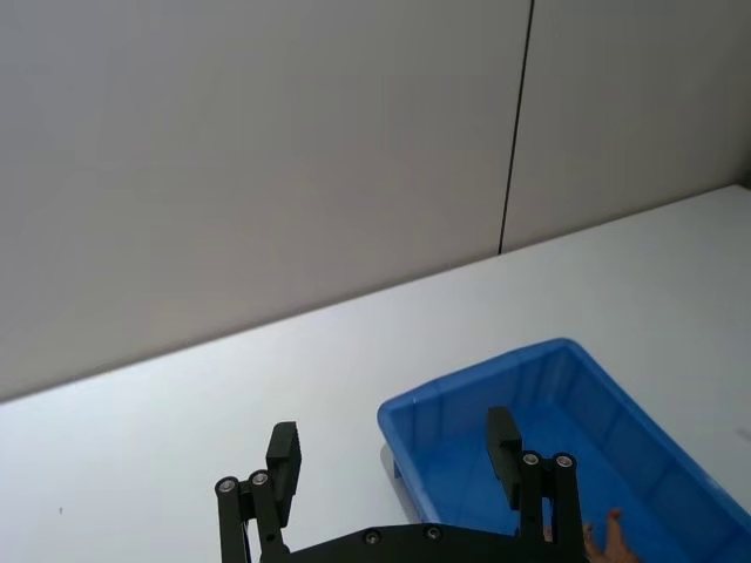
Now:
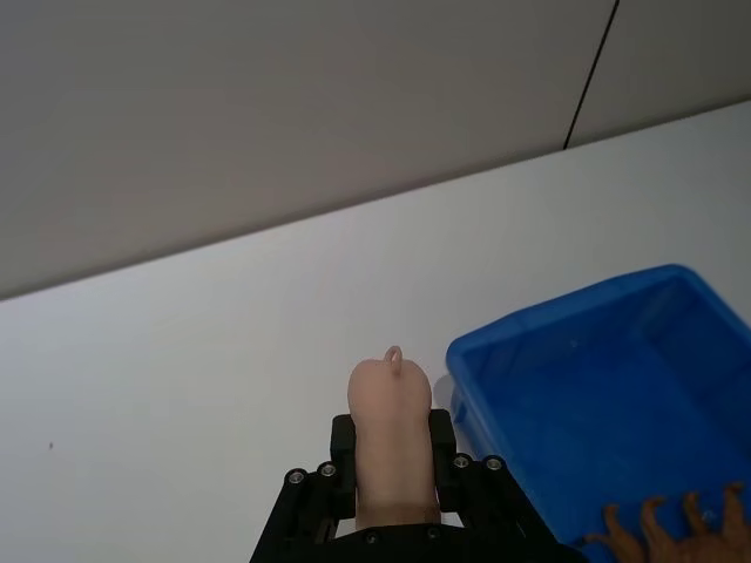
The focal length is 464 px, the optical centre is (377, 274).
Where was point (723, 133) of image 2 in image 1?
[628, 235]
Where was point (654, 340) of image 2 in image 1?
[563, 404]
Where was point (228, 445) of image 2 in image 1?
[208, 504]
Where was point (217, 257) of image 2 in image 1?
[209, 352]
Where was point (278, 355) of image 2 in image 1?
[254, 429]
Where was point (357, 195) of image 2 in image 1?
[325, 298]
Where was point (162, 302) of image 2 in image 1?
[162, 389]
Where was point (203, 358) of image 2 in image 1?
[192, 434]
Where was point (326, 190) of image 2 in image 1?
[299, 295]
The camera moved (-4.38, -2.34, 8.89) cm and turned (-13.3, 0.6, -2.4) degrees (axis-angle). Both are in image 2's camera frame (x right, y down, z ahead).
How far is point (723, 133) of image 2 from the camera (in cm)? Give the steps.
Same point in image 1: (628, 235)
Lens distortion: small
Without the rotation = (628, 235) rotated by (13.3, -0.6, 2.4) degrees = (637, 134)
Disparity in x = 637 - 723 = -86 px
Pixels from centre = 637 - 377 = 260 px
Depth = (focal length * move right - pixels from centre * move ahead) / disparity = (464 * (-4.38) - 260 * 8.89) / (-86) = (-2032.32 - 2311.4) / (-86) = -4343.72 / (-86) = 50.5 cm
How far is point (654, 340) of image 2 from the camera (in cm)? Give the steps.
Same point in image 1: (563, 404)
Lens distortion: small
Without the rotation = (563, 404) rotated by (13.3, -0.6, 2.4) degrees = (547, 300)
Disparity in x = 547 - 654 = -107 px
Pixels from centre = 547 - 377 = 170 px
Depth = (focal length * move right - pixels from centre * move ahead) / disparity = (464 * (-4.38) - 170 * 8.89) / (-107) = (-2032.32 - 1511.3) / (-107) = -3543.62 / (-107) = 33.1 cm
